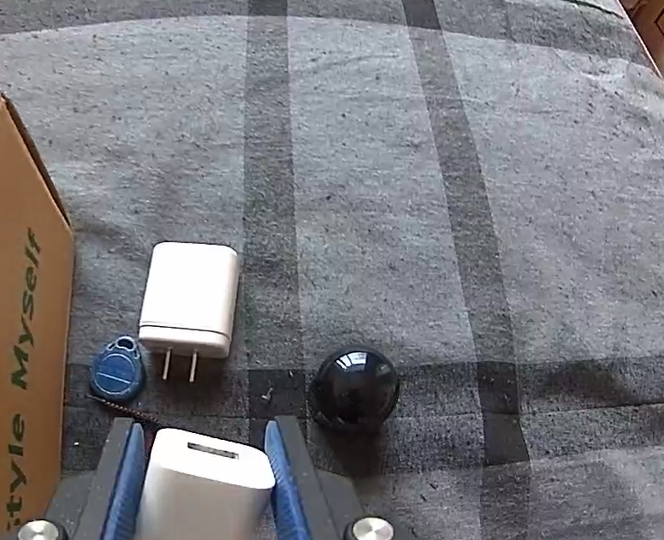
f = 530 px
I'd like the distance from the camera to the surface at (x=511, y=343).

27.1 cm

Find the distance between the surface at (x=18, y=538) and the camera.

6.4 cm

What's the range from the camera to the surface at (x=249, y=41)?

32.9 cm

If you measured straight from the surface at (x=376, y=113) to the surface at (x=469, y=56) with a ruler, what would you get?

10.3 cm

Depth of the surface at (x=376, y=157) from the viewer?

30.4 cm

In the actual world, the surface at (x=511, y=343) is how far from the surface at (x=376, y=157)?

12.9 cm

